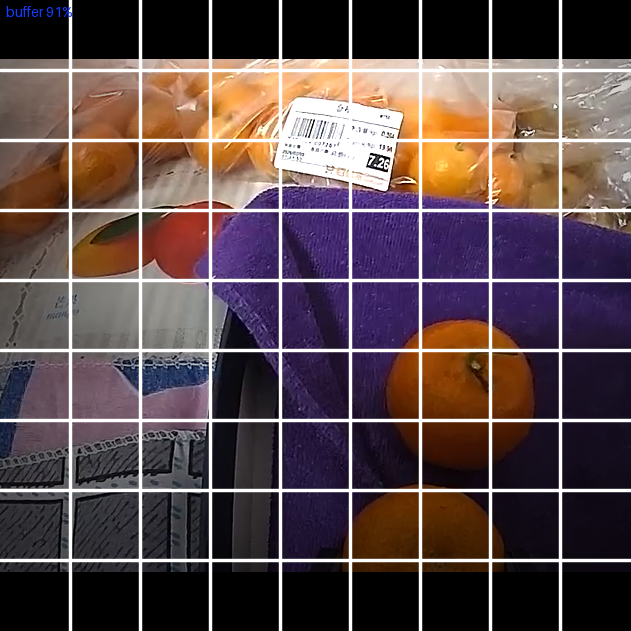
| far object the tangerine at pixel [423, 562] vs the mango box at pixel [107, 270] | mango box |
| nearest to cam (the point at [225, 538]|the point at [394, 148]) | point at [225, 538] |
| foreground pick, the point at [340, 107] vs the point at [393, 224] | point at [393, 224] |
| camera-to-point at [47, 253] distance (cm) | 19.9 |
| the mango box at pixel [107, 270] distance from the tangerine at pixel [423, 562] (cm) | 16.9 |
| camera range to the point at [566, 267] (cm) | 16.7 |
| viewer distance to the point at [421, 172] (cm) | 19.6 |
